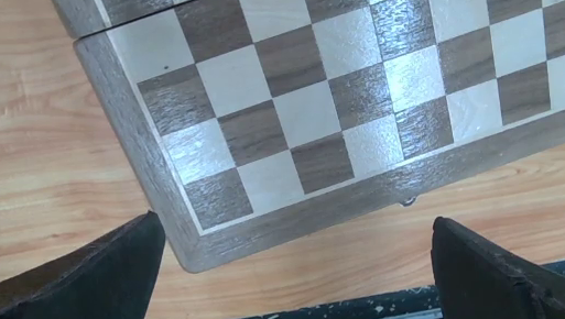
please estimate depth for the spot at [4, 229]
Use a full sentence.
From the lens, the spot at [4, 229] is about 285 mm away.
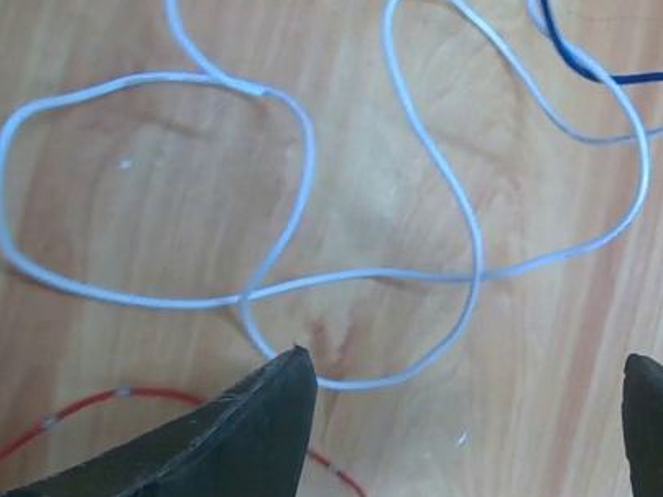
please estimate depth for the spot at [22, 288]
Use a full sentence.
From the lens, the spot at [22, 288] is about 156 mm away.
